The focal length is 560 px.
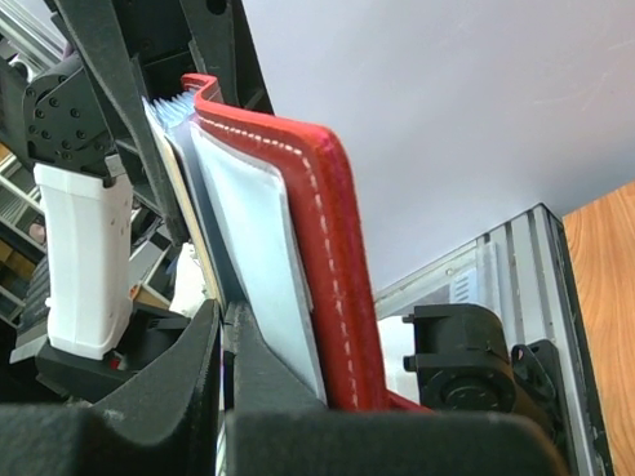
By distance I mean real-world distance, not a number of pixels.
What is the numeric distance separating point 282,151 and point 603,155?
25.32 inches

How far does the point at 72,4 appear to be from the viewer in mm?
195

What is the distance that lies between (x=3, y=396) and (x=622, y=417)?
4110mm

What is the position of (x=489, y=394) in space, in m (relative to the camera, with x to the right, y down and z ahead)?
(0.118, 0.109, 0.400)

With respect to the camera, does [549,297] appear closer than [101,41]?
No

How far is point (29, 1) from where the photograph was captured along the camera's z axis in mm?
637

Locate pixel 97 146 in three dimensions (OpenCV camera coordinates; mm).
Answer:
(-134, -56, 325)

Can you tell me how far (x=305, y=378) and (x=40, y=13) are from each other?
2.350 feet

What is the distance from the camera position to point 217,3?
0.667 feet

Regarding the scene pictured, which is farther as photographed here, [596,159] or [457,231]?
[457,231]

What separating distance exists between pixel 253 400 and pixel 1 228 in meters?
4.595

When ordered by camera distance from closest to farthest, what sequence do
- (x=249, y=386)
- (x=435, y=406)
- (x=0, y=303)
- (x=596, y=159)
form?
1. (x=249, y=386)
2. (x=435, y=406)
3. (x=596, y=159)
4. (x=0, y=303)

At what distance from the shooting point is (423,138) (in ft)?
2.198

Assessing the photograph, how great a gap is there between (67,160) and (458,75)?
1.429 feet

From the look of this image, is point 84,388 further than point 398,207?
No

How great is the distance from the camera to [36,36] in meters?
0.649

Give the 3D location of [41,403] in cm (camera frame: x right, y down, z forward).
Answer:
(-203.4, 122.2, 386.5)

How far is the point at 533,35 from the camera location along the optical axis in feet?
1.891

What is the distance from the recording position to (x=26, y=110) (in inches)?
12.18

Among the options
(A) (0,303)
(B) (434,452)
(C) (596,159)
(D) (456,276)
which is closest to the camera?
(B) (434,452)

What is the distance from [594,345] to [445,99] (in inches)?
11.52

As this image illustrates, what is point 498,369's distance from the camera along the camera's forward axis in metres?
0.398

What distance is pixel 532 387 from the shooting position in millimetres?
491
